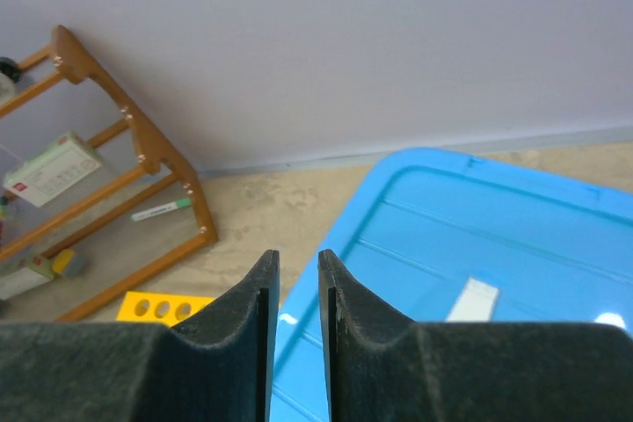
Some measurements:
Is the rack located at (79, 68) positioned less than 1000 mm from the arm's fingertips? yep
